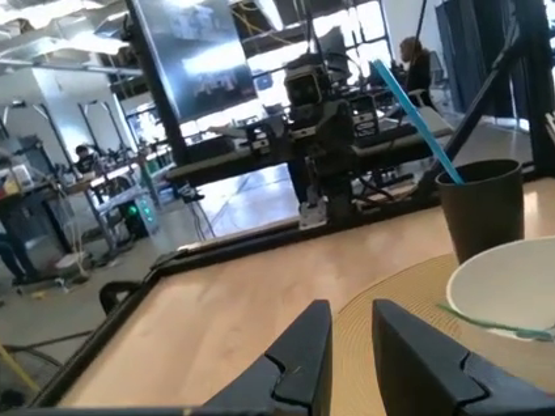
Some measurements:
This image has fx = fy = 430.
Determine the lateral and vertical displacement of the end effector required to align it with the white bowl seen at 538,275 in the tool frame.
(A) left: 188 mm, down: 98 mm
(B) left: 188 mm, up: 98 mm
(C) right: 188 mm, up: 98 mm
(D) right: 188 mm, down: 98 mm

D

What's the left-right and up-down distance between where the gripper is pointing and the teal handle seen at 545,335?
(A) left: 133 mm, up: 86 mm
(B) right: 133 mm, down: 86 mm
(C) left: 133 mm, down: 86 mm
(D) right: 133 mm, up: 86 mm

B

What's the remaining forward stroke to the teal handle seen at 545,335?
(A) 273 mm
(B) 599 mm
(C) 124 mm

C

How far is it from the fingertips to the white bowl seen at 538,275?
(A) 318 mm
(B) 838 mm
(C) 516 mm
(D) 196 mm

A

